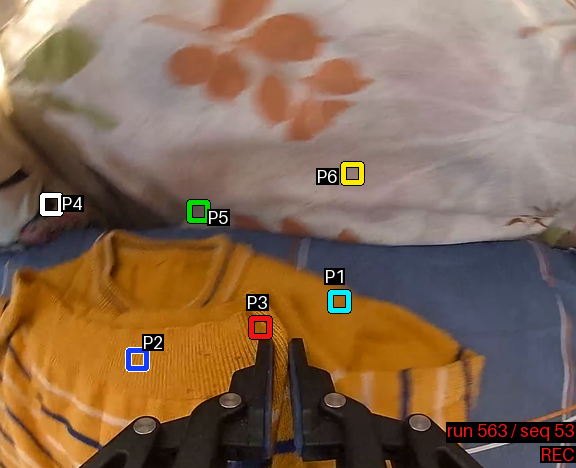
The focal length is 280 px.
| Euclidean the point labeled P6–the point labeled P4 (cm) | 31.5 |
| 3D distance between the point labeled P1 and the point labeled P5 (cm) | 14.4 |
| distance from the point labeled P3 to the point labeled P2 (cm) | 7.9 |
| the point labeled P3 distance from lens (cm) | 13.7 |
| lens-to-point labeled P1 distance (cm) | 17.0 |
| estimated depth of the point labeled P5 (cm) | 23.4 |
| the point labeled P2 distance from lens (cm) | 13.3 |
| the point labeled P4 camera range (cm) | 23.0 |
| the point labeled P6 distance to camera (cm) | 15.5 |
